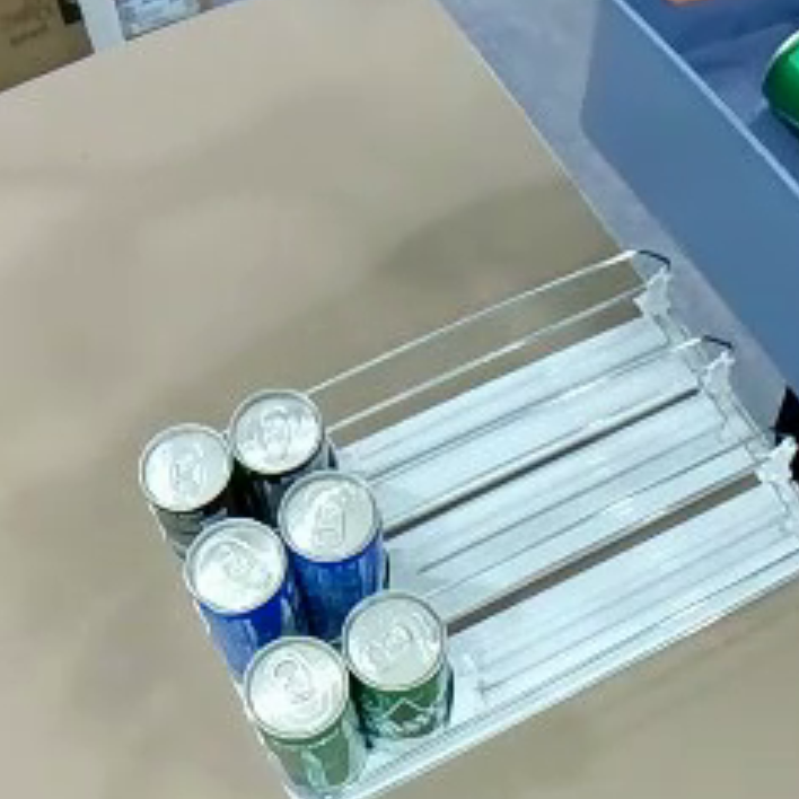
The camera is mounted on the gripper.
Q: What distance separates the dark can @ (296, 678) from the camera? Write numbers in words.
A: Fifty-eight centimetres
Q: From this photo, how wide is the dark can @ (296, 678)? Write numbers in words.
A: Five centimetres
